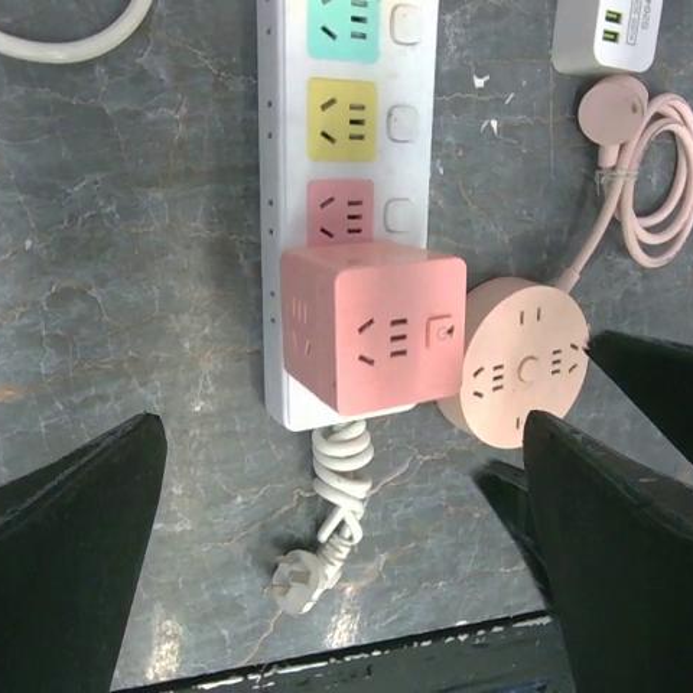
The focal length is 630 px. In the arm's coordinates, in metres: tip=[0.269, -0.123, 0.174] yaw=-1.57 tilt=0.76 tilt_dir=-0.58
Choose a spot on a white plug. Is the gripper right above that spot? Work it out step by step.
White plug: pixel (605, 32)
Where the gripper would land: (179, 307)
Gap right in the image: about 0.226 m
Gap up in the image: about 0.132 m
Image right, in the arm's axes = (cos(yaw), sin(yaw)) = (cos(-1.57), sin(-1.57)) = (0.001, -1.000)
Image up, in the arm's axes = (-sin(yaw), cos(yaw)) = (1.000, 0.001)
Move = gap right * image right + gap up * image up = 0.226 * (0.001, -1.000) + 0.132 * (1.000, 0.001) = (0.132, -0.226) m
Target = tip + move = (0.269, -0.123) + (0.132, -0.226) = (0.401, -0.349) m
Distance to move = sqrt(0.132^2 + (-0.226)^2) = 0.262 m
Lined up (within 0.02 m)? 0.262 >= 0.02, so no
